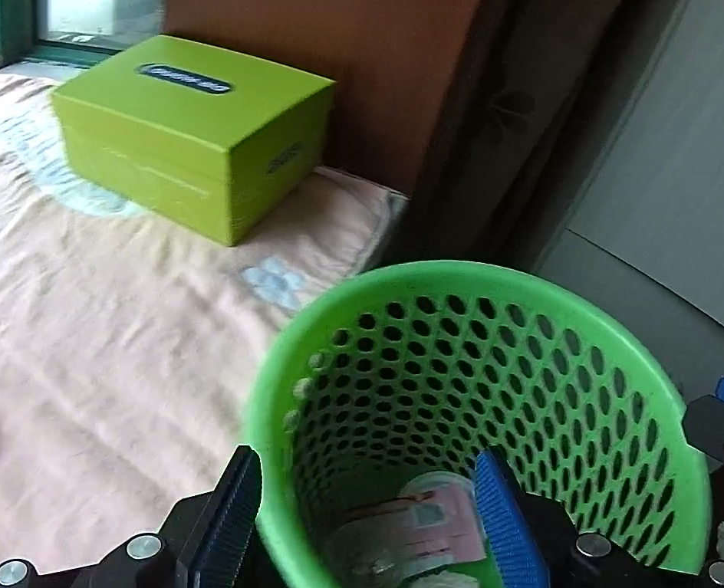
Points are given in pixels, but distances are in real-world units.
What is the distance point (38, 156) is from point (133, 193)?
0.161m

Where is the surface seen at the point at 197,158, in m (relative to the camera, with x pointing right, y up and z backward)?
(-0.108, 0.091, -0.290)

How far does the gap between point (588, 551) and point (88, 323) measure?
29.4cm

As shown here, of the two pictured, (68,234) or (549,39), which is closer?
(68,234)

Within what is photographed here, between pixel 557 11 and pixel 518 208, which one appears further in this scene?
pixel 518 208

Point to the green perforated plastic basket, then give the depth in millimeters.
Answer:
[659, 399], 262 millimeters

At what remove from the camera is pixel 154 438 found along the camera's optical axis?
0.224 metres

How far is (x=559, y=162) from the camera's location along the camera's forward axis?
2.217ft

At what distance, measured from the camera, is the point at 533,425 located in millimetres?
365

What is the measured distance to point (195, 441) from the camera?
9.03 inches

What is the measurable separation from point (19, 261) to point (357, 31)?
1.072 feet

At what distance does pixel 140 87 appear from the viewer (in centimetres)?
32.0

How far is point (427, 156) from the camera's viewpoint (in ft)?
1.372

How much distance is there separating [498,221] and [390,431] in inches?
20.34

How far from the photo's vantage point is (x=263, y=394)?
0.738ft

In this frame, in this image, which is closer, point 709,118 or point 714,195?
point 709,118

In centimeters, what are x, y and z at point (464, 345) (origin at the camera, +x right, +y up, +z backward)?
(7.9, -3.9, -35.5)

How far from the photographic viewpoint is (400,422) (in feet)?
1.311
